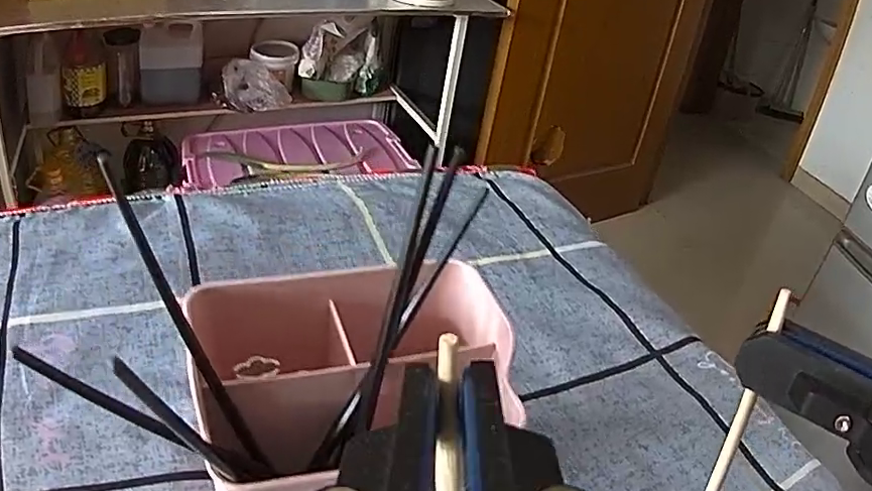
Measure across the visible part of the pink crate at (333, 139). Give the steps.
Physical span ≈ 53.6 cm
Opposite edges: (181, 163), (399, 142)
Apparent span = √((399 - 181)² + (163 - 142)²) = 219 px
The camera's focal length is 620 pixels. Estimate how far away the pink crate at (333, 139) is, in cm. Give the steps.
Depth = focal length × physical span / apparent span = 620 × 53.6 / 219 = 151.7 cm
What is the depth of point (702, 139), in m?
2.91
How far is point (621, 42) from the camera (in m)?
1.61
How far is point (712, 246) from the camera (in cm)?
205.6
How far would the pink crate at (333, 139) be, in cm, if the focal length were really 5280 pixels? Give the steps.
Depth = focal length × physical span / apparent span = 5280 × 53.6 / 219 = 1292.3 cm
